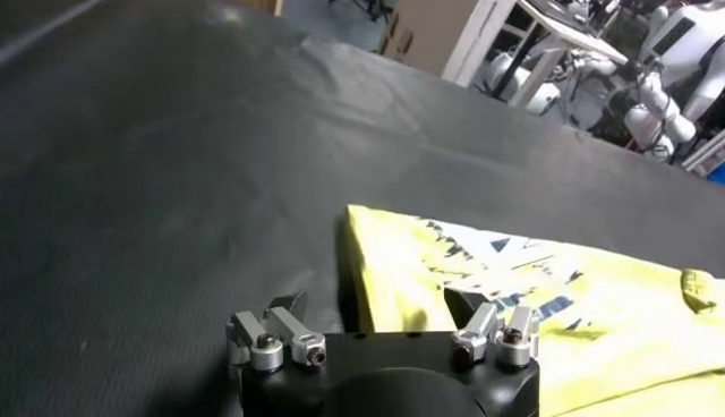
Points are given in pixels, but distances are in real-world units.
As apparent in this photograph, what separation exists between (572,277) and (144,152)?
356 millimetres

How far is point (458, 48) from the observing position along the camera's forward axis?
1.131 m

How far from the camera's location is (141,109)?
29.2 cm

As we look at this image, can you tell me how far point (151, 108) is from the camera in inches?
11.71

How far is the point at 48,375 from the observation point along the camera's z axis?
0.163m

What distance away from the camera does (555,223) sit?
0.402m

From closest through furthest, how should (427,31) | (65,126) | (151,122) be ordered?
(65,126) → (151,122) → (427,31)

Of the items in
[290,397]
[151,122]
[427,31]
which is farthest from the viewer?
[427,31]

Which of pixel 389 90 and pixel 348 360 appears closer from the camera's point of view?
pixel 348 360

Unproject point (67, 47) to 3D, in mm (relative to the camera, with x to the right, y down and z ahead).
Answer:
(-249, -137, 311)

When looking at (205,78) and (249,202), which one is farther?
(205,78)

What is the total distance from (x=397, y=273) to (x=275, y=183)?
0.119 meters

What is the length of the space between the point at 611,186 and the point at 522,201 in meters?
0.210

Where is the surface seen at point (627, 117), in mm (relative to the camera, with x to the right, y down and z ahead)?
(1363, -474, 1898)

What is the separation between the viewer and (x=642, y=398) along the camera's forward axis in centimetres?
24.6

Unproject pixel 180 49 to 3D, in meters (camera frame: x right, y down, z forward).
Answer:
(-0.181, -0.159, 0.367)

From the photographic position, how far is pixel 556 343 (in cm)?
27.2

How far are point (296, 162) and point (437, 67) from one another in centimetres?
105.2

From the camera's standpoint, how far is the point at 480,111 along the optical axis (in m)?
0.528

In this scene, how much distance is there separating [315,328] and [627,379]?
8.30 inches

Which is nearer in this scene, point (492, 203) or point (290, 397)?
point (290, 397)

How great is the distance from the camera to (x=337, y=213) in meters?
0.293

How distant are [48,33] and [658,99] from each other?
1.937 meters
